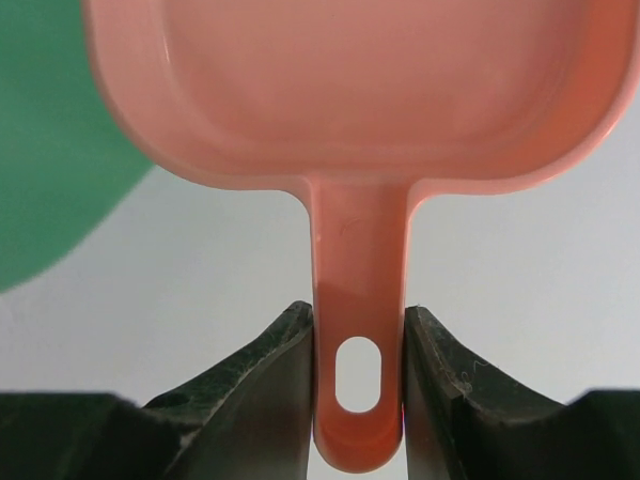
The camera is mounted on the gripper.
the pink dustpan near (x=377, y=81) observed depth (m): 0.132
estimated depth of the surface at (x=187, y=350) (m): 0.298
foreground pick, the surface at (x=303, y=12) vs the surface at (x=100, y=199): surface at (x=303, y=12)
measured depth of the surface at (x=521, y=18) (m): 0.123
